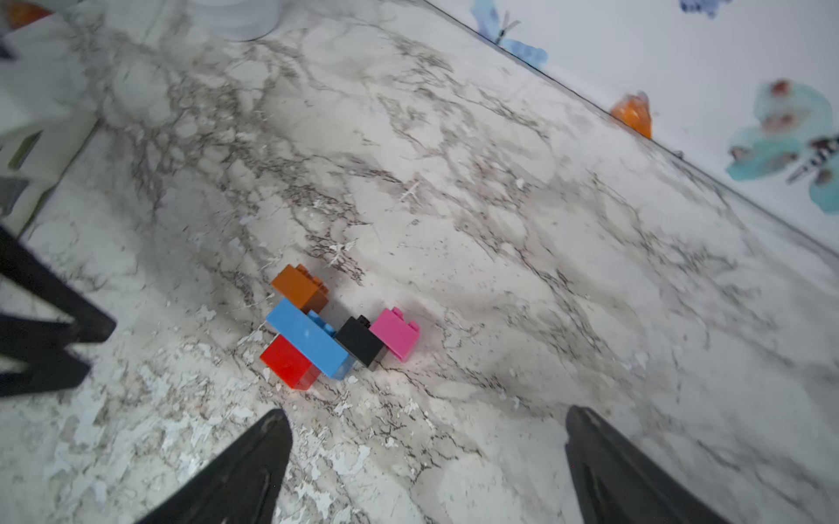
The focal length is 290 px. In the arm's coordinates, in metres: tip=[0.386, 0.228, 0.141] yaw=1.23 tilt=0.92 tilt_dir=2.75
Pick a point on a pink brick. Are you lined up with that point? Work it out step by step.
Pink brick: at (397, 333)
Going straight down, the gripper lands at: (412, 419)
Gap right in the image ≈ -0.013 m
Gap up in the image ≈ 0.051 m
Image right, in the arm's axes = (cos(yaw), sin(yaw)) = (cos(1.23), sin(1.23)) = (0.334, 0.942)
Image up, in the arm's axes = (-sin(yaw), cos(yaw)) = (-0.942, 0.334)
Move = gap right × image right + gap up × image up = -0.013 × (0.334, 0.942) + 0.051 × (-0.942, 0.334) = (-0.052, 0.005) m
Target = tip + move = (0.386, 0.228) + (-0.052, 0.005) = (0.334, 0.233) m
Distance to move = √((-0.052)² + 0.005²) = 0.052 m
Lined up (within 0.02 m)? 0.052 ≥ 0.02, so no
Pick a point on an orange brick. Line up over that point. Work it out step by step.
Orange brick: at (301, 288)
Going straight down, the gripper lands at: (412, 419)
Gap right in the image ≈ -0.085 m
Gap up in the image ≈ 0.081 m
Image right, in the arm's axes = (cos(yaw), sin(yaw)) = (cos(1.23), sin(1.23)) = (0.334, 0.942)
Image up, in the arm's axes = (-sin(yaw), cos(yaw)) = (-0.942, 0.334)
Move = gap right × image right + gap up × image up = -0.085 × (0.334, 0.942) + 0.081 × (-0.942, 0.334) = (-0.105, -0.053) m
Target = tip + move = (0.386, 0.228) + (-0.105, -0.053) = (0.281, 0.175) m
Distance to move = √((-0.105)² + (-0.053)²) = 0.118 m
Lined up already (within 0.02 m)? 0.118 ≥ 0.02, so no
